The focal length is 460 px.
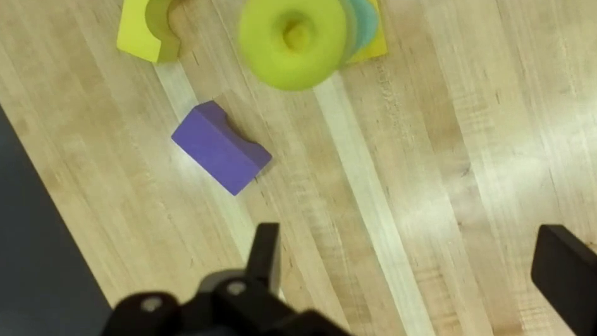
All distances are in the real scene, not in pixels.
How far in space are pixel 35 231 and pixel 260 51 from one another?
1.99 metres

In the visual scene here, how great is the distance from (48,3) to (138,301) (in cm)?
42.6

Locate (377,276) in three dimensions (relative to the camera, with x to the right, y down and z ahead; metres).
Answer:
(0.076, 0.105, 0.441)

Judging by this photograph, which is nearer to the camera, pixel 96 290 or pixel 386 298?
pixel 386 298

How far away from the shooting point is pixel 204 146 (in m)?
0.40

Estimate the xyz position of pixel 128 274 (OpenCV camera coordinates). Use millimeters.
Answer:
(-184, 116, 510)

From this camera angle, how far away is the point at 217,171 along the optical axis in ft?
1.32

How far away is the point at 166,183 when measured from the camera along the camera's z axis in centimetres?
46.7

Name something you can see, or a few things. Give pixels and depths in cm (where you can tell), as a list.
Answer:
- curved notch (218, 147): 39.7 cm
- teal cylinder (366, 21)

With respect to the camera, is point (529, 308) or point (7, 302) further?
point (7, 302)

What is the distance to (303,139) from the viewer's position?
0.42 m

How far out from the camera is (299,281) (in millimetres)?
463

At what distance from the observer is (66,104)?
467 mm

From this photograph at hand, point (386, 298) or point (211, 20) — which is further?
point (386, 298)

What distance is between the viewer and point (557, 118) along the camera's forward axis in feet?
1.19

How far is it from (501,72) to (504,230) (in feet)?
0.45

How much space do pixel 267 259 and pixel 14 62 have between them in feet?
1.47

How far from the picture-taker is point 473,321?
43.0 centimetres
